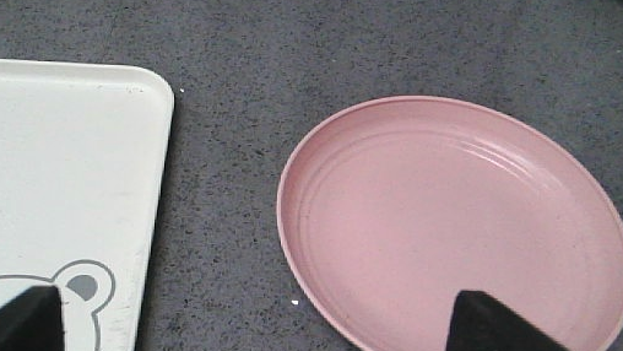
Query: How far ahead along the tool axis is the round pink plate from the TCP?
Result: 24.8 cm from the fingertips.
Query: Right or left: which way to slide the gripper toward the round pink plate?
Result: Hmm, right.
